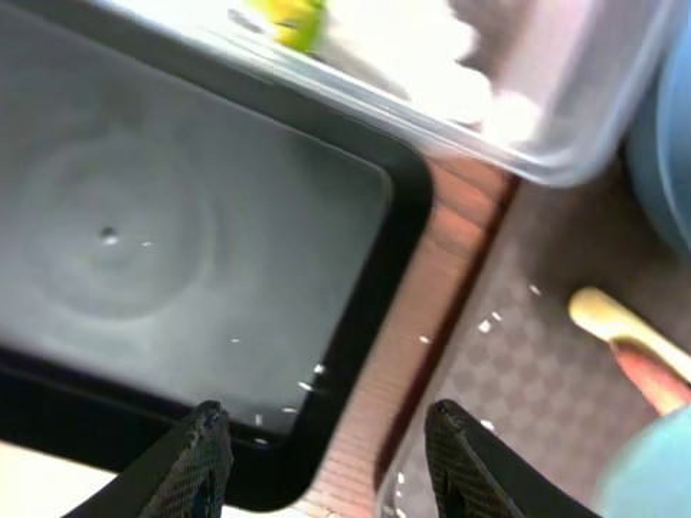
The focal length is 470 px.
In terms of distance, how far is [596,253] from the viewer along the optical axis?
0.889 ft

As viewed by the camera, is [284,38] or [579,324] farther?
[579,324]

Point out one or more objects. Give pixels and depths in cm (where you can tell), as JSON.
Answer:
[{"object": "black tray", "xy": [118, 245], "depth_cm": 22.7}, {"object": "clear tub", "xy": [536, 130]}]

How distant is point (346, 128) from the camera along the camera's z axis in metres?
0.230

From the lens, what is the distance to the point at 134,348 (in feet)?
0.780

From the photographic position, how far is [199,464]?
0.080 metres

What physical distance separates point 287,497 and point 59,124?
0.209m

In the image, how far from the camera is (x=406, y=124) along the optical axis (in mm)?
208

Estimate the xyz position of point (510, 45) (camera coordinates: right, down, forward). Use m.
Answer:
(0.080, -0.104, 0.230)

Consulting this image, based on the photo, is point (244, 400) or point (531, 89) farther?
point (244, 400)

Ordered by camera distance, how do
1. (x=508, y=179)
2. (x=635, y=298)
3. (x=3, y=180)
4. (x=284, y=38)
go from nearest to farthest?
(x=284, y=38), (x=3, y=180), (x=508, y=179), (x=635, y=298)

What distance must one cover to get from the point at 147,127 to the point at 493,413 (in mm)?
246

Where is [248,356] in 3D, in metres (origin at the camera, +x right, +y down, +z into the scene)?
(-0.052, 0.052, 0.248)

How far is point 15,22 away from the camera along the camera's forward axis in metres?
0.203

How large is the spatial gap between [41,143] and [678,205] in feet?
1.109

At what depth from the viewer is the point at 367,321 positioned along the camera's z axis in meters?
0.236

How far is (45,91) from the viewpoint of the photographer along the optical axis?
209 mm

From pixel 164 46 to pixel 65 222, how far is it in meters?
0.097
